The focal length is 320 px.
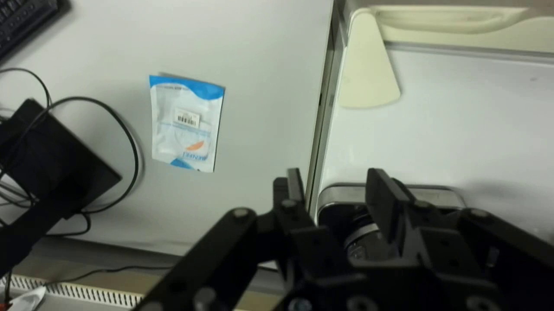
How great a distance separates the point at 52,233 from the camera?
2.946ft

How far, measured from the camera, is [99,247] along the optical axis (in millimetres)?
891

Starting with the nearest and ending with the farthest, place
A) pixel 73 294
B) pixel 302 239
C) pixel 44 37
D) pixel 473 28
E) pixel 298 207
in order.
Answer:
pixel 302 239 → pixel 298 207 → pixel 473 28 → pixel 44 37 → pixel 73 294

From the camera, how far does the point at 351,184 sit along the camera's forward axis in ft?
1.553

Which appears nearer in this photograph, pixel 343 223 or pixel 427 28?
pixel 427 28

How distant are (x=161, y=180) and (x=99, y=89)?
23.2cm

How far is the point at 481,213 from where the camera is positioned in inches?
4.71

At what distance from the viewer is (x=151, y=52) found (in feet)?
1.899

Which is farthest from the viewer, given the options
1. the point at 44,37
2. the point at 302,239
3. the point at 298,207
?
the point at 44,37

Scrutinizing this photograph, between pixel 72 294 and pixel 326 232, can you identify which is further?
pixel 72 294

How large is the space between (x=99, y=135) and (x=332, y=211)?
54.3cm

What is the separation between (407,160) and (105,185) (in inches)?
26.78

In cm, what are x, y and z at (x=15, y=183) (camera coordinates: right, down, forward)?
(-67.1, 6.7, 81.2)

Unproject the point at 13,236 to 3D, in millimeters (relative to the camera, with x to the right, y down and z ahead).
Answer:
(-568, 170, 683)

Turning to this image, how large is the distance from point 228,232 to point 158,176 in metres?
0.671

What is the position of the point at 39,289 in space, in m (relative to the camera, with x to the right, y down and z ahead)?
(-0.597, 0.332, 0.795)

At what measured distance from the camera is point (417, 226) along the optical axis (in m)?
0.112

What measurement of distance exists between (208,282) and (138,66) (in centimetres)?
60.0

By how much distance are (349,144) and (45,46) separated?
1.959 feet

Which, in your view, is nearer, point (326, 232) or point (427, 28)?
point (326, 232)

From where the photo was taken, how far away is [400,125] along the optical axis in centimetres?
41.6

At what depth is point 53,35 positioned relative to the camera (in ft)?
1.939

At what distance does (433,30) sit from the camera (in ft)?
1.187
